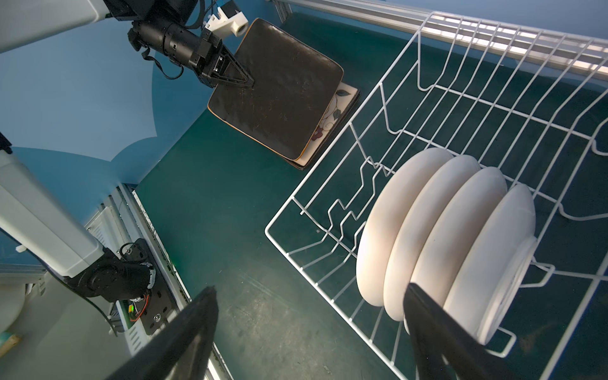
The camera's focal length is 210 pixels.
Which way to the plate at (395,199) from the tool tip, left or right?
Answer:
right
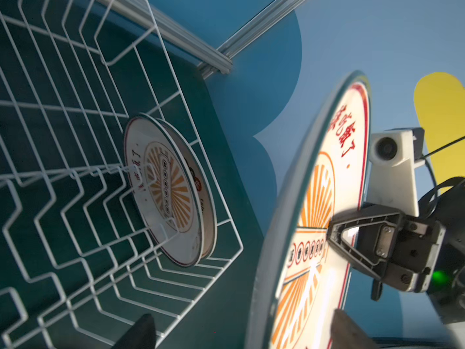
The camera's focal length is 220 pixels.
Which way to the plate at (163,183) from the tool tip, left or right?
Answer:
left
